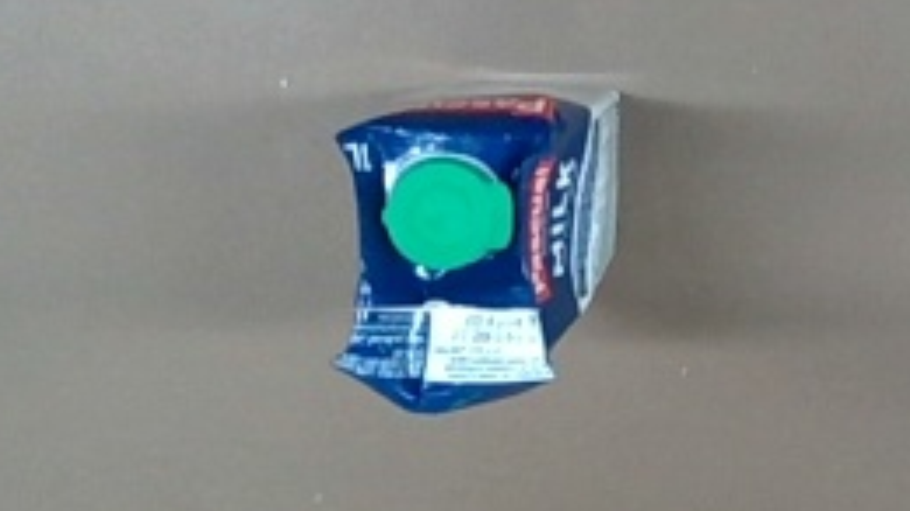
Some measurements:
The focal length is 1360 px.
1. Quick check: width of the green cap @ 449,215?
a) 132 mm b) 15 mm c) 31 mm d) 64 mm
c)
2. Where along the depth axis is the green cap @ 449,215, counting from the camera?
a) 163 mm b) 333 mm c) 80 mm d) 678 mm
b)
